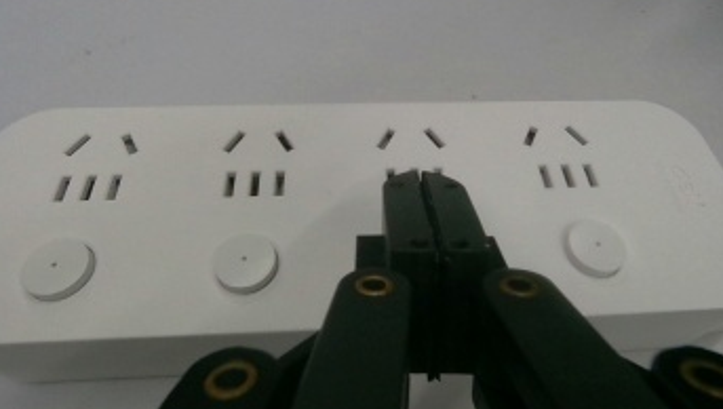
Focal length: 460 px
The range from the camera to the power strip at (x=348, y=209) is 4.5 in.
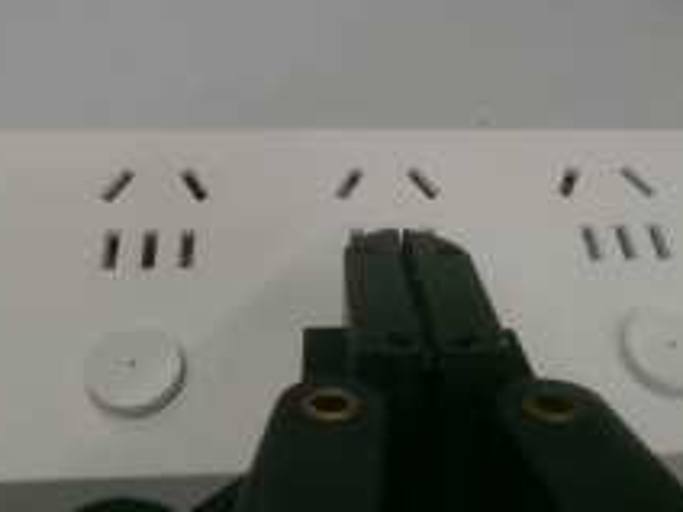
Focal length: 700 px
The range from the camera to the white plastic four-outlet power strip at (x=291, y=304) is 4.5 in.
